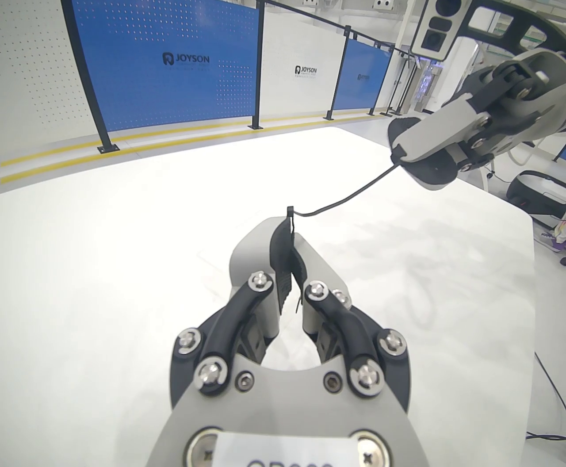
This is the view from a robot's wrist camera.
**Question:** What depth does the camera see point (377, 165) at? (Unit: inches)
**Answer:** About 19.5in from the camera.

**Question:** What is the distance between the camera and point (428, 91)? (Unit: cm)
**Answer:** It's about 380.7cm away.

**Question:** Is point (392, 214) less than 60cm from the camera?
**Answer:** yep

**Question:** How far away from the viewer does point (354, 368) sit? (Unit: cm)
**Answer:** Depth: 6.1cm.

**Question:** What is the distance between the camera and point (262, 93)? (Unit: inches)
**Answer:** Somewhere near 98.5in.

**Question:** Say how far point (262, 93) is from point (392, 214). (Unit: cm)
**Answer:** Roughly 276.6cm.

